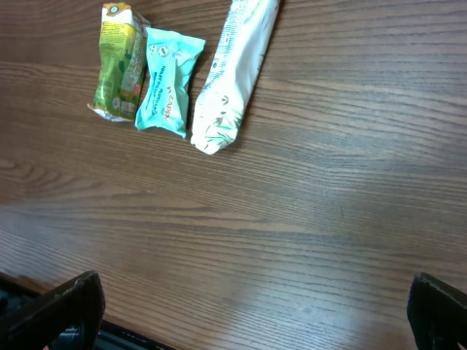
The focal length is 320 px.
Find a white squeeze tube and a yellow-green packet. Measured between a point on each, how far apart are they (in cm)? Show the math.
White squeeze tube: at (247, 30), depth ≈ 33.3 cm
Yellow-green packet: at (125, 24), depth ≈ 36.3 cm
Difference across the image ≈ 14.3 cm
Depth difference = 36.3 - 33.3 = 3.0 cm
Straight-line distance = √(difference across the image² + depth difference²) = √(14.3² + 3.0²) = 14.6 cm
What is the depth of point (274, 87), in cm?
36.6
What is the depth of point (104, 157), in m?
0.454
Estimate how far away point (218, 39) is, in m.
0.387
